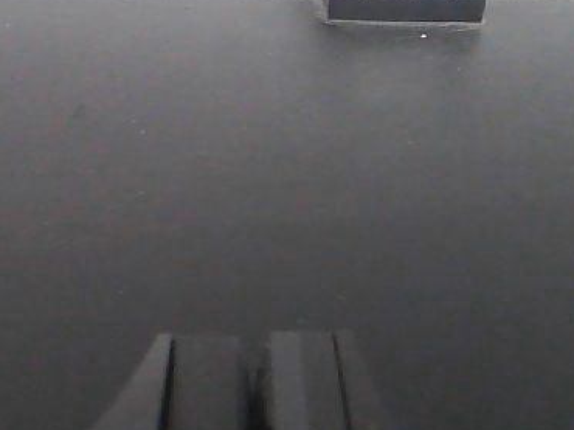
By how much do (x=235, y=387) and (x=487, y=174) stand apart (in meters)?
0.411

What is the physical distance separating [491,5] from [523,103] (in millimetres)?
238

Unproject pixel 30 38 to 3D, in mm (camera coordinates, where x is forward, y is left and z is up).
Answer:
(656, 224, 154)

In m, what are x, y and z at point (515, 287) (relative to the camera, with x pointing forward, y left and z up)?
(0.390, -0.114, -0.036)

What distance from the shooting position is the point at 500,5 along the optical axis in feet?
2.572

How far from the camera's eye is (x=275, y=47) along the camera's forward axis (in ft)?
2.178

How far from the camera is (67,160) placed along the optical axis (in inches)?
18.75

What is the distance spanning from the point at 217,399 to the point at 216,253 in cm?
30.2

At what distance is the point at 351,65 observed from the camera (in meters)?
0.636

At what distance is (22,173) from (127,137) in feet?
0.249

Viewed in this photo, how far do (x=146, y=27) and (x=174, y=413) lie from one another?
2.093 feet

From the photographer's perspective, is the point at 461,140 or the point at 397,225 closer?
the point at 397,225

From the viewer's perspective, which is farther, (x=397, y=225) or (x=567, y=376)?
(x=397, y=225)

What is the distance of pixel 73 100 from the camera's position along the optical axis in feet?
1.814

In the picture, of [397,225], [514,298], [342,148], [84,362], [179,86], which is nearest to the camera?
[84,362]

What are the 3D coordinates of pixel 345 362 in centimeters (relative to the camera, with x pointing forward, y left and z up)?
(10.6, -0.8, -2.0)

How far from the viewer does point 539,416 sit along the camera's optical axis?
0.317 metres

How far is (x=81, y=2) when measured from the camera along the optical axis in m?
0.740

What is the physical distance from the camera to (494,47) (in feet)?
2.251

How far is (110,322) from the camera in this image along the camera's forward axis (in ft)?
1.149

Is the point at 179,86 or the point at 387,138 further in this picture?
the point at 179,86

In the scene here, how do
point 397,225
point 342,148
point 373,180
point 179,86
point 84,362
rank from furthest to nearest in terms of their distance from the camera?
point 179,86 → point 342,148 → point 373,180 → point 397,225 → point 84,362

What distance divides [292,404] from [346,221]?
338mm
